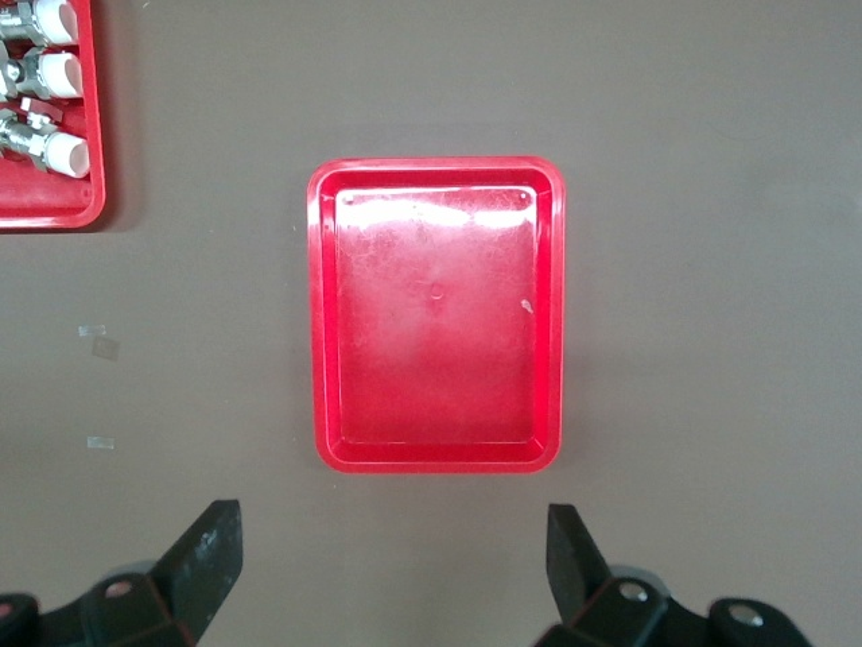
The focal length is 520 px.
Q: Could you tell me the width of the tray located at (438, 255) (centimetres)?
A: 26.5
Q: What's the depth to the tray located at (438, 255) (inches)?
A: 22.4
